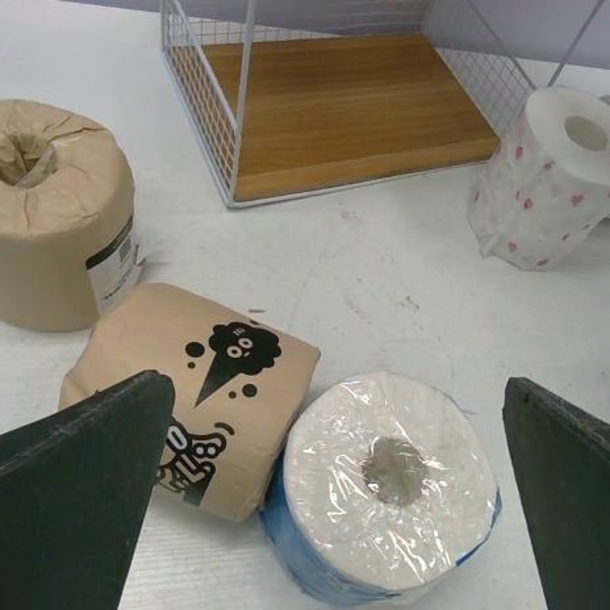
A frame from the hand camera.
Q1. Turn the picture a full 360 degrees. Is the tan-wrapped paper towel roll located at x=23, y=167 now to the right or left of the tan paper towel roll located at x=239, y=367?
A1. Left.

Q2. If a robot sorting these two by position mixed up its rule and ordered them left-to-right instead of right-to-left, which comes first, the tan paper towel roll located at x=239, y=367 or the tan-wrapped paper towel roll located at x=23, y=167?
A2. The tan-wrapped paper towel roll.

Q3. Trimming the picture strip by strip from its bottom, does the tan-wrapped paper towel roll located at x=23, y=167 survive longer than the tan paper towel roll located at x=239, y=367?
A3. Yes.

